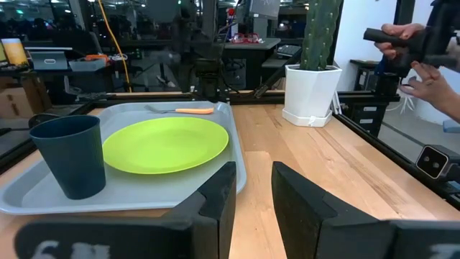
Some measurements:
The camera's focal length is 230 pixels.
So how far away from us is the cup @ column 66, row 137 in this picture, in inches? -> 11.2 in.
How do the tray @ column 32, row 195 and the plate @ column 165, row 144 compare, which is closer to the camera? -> The tray.
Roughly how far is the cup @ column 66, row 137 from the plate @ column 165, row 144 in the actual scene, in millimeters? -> 213 mm.
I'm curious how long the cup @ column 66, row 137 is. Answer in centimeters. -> 11.8 cm.
